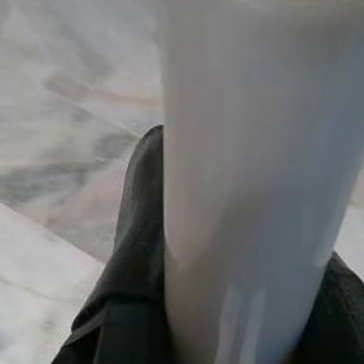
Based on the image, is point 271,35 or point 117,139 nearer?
point 271,35

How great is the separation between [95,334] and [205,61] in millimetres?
38

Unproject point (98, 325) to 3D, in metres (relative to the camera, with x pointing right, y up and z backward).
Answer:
(-0.011, -0.019, -0.064)

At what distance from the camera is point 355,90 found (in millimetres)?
61

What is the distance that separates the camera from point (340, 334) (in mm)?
62

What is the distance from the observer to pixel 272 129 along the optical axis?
0.207 ft

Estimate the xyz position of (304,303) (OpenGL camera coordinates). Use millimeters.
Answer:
(16, -16, -65)

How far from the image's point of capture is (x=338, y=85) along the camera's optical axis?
0.061 meters

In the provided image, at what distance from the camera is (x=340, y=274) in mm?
70

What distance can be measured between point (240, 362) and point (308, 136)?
0.032m

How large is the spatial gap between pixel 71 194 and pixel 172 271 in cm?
95.2

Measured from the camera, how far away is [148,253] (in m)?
0.075

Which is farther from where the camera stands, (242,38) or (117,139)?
(117,139)

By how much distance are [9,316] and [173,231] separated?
0.842 meters

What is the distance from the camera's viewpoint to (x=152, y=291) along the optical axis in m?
0.069

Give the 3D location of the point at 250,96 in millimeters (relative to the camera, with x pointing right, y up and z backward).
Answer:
(8, 10, -63)

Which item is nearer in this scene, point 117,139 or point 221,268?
point 221,268

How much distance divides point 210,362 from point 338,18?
47mm

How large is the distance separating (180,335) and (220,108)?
0.104 ft

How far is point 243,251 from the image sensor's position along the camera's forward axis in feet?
0.195

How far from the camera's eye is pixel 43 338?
811mm
